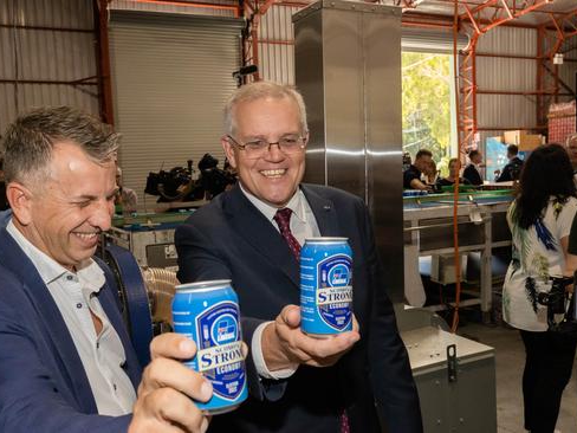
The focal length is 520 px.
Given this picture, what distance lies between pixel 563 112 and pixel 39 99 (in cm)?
978

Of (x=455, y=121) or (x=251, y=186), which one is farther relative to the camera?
(x=455, y=121)

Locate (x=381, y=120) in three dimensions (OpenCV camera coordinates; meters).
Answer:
(0.45, -0.47, 2.54)

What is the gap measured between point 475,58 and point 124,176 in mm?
10152

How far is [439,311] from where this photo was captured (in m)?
5.85

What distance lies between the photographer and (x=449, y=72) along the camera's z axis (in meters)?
15.1

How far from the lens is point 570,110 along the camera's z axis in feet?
31.1

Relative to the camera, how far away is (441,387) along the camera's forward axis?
2405 mm

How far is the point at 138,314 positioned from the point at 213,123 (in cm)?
951

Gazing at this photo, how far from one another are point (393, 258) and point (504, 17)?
13.7m

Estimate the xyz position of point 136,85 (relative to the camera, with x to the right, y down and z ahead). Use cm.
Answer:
(-299, -257, 1002)

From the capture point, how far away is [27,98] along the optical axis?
971 centimetres

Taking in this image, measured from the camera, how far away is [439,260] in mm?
5363

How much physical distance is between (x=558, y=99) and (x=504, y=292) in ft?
49.0

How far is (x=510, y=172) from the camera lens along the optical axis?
29.4ft

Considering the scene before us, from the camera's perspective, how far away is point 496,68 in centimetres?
1492

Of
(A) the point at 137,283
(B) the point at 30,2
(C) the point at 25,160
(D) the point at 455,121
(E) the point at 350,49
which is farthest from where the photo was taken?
(D) the point at 455,121

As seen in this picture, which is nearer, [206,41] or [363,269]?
[363,269]

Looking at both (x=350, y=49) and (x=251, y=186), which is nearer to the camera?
(x=251, y=186)

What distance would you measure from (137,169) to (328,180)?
8175 millimetres

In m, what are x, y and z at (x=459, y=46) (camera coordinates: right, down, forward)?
(4.59, -4.57, 14.26)

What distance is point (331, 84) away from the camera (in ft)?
7.80

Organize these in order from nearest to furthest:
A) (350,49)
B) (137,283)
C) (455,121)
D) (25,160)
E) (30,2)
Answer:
(25,160)
(137,283)
(350,49)
(30,2)
(455,121)
